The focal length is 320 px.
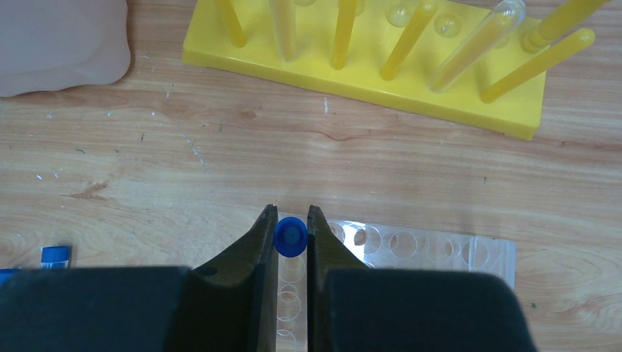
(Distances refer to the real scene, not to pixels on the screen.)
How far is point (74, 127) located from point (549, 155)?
1.026 ft

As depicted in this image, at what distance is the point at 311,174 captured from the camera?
0.20 metres

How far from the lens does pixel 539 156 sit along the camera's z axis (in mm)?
204

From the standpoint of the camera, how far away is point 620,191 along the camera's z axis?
201mm

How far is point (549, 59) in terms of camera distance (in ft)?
0.48

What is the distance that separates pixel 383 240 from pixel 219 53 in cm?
15.6

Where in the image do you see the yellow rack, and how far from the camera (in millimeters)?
[352, 81], 197 millimeters

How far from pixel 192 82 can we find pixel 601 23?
0.933ft

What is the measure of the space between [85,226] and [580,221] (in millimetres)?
314

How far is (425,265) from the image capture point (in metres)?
0.19

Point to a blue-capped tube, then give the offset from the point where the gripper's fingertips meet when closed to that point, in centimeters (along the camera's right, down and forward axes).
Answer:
(290, 238), offset (-0.1, 0.5, -3.0)

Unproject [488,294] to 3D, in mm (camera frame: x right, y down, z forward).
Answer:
(18, 12, 32)

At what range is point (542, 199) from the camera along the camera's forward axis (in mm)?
200

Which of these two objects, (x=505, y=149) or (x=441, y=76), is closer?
(x=441, y=76)

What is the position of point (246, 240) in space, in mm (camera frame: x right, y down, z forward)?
(-20, 21, 101)

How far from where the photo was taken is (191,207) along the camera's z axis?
0.654 ft

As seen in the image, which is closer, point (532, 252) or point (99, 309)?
point (99, 309)

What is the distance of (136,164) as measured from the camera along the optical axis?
0.20 meters

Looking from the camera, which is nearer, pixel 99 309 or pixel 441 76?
pixel 99 309

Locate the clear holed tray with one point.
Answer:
(418, 246)
